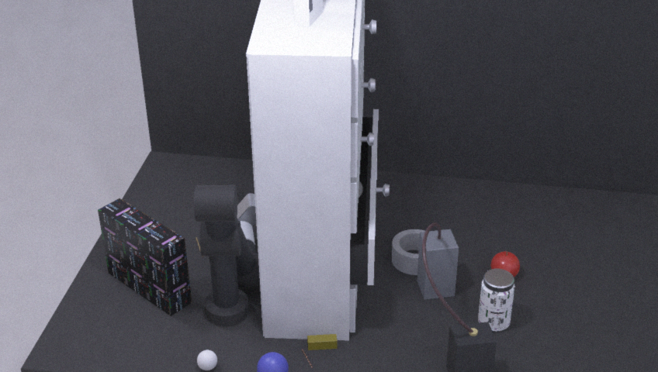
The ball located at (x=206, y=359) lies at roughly 1.93 m from the camera.
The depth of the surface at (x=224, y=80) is 2.51 m.
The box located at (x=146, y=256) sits 2.04 m from the camera.
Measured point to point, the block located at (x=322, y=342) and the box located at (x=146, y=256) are 0.41 m apart.
